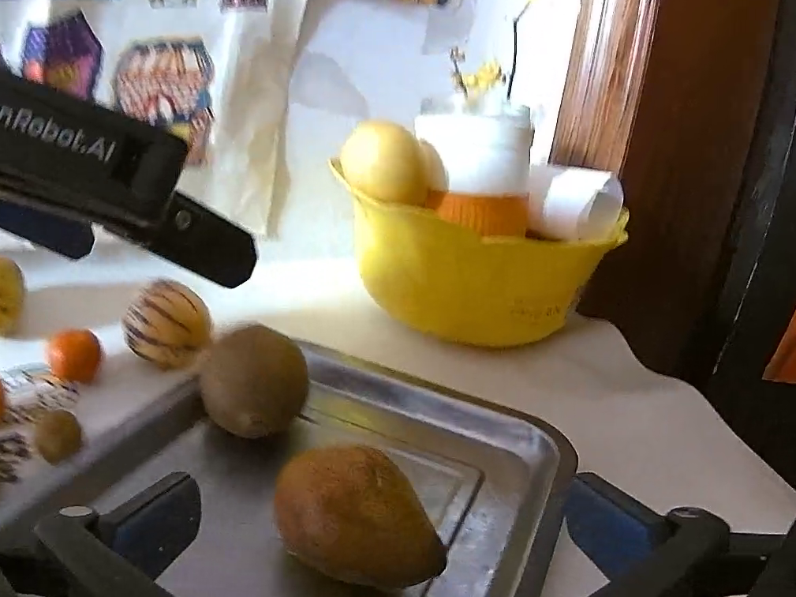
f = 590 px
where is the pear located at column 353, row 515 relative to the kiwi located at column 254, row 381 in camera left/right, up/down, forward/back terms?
Right: 5.0 centimetres, down: 4.2 centimetres and back: 7.2 centimetres.
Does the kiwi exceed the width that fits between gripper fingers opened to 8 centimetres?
No.
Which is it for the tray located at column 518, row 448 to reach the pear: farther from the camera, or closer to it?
Closer.
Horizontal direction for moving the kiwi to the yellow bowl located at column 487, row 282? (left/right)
Right.
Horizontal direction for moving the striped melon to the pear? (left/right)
Right.
